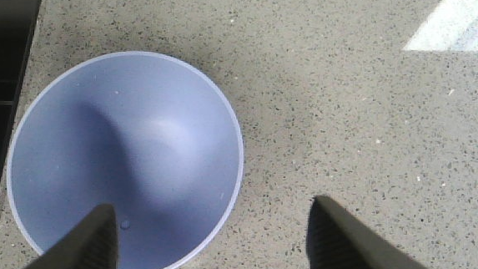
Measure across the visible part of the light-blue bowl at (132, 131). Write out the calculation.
True size ≈ 14.7 cm
Edge pixels: (20, 122), (233, 204)
Size in the image = √((233 - 20)² + (204 - 122)²) = 228 px
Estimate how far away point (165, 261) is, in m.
0.245
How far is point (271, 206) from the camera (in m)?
0.317
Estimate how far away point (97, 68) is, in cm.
28.6
